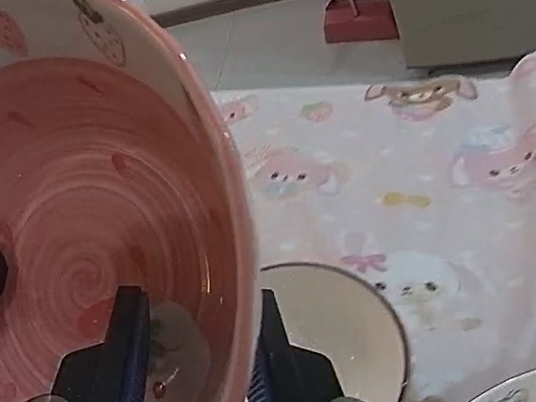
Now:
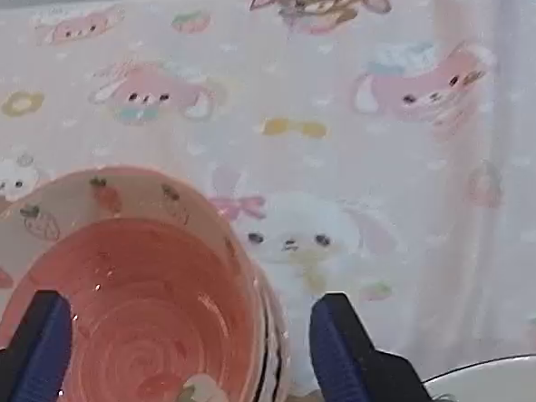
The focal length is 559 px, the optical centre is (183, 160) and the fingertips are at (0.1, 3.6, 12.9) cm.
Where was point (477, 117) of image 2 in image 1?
out of view
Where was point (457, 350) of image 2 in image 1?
[528, 365]
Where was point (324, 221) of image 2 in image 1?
[431, 272]
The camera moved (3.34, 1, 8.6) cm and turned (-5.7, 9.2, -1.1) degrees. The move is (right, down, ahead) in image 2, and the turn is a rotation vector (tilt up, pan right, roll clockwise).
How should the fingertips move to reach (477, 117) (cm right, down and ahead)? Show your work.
In image 1: out of view, so can't triangulate
Estimated depth ≈ 25.2 cm
Right of the camera ≈ 14.7 cm
Down from the camera ≈ -2.1 cm
From the fingertips = (right, down, depth) - fingertips = (14.7, -2.1, 25.2) - (0.1, 3.6, 12.9) = (14.6, -5.7, 12.3) cm
Would the fingertips close on that exact spot? no
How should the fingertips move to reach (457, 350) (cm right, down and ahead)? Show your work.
In image 1: (528, 365)
Lens distortion: too large to triangulate
Estimated depth ≈ 20.7 cm
Right of the camera ≈ 11.6 cm
Down from the camera ≈ 8.1 cm
From the fingertips = (right, down, depth) - fingertips = (11.6, 8.1, 20.7) - (0.1, 3.6, 12.9) = (11.5, 4.5, 7.8) cm
Would the fingertips close on that exact spot? no
